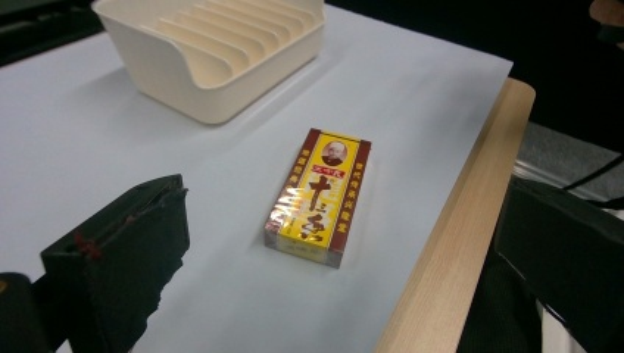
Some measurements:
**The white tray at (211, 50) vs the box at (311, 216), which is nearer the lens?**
the box

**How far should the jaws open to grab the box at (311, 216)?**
0.057 metres

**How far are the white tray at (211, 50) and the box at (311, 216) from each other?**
0.216 metres

